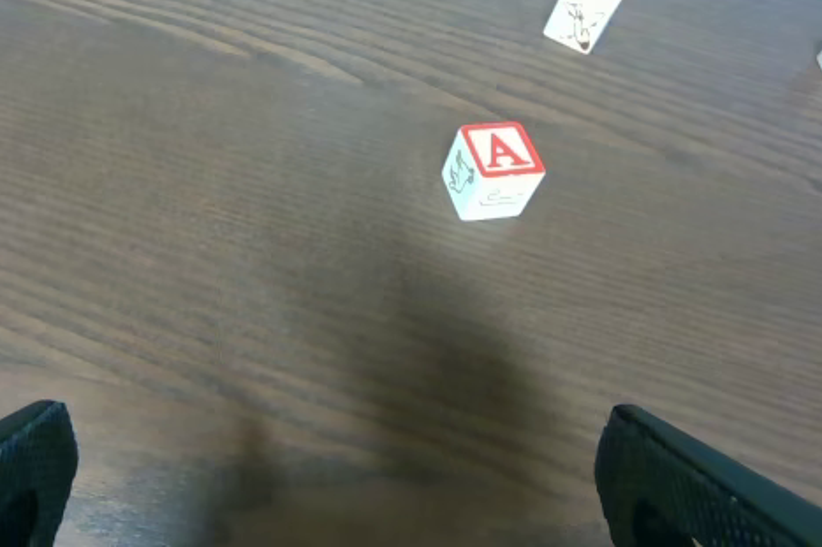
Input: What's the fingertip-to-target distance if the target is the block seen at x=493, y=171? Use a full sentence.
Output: The separation between the fingertips and the block seen at x=493, y=171 measures 162 millimeters.
